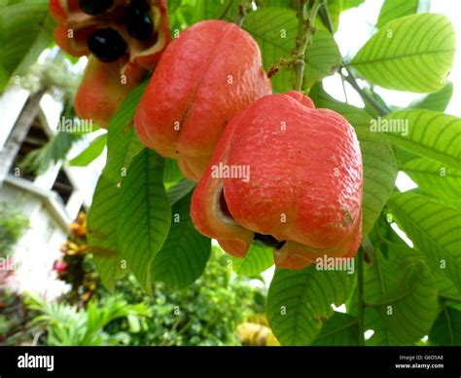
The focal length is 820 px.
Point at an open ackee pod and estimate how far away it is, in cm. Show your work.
Position in the image: (284, 183)
Edge pixels: (204, 234), (354, 136)
Span in pixels = sqrt((354 - 204)^2 + (234 - 136)^2) = 179 px
Actual span: about 7.8 cm
Distance = focal length * actual span / span in pixels = 820 * 7.8 / 179 = 35.7 cm
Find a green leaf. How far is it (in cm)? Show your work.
Position in the image: (370, 156)
Edge pixels: (319, 86), (383, 205)
Span in pixels = sqrt((383 - 319)^2 + (205 - 86)^2) = 135 px
Actual span: about 7.1 cm
Distance = focal length * actual span / span in pixels = 820 * 7.1 / 135 = 43.1 cm
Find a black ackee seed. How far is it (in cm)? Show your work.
Position in the image: (107, 45)
Edge pixels: (88, 38), (125, 52)
Span in pixels = sqrt((125 - 88)^2 + (52 - 38)^2) = 40 px
Actual span: about 2.4 cm
Distance = focal length * actual span / span in pixels = 820 * 2.4 / 40 = 49.2 cm
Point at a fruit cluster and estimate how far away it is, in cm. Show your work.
Position in the image: (235, 137)
Edge pixels: (52, 0), (355, 251)
Span in pixels = sqrt((355 - 52)^2 + (251 - 0)^2) = 393 px
Actual span: about 18.0 cm
Distance = focal length * actual span / span in pixels = 820 * 18.0 / 393 = 37.6 cm
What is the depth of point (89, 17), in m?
0.50
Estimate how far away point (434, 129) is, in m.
0.47
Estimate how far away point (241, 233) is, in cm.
37.3
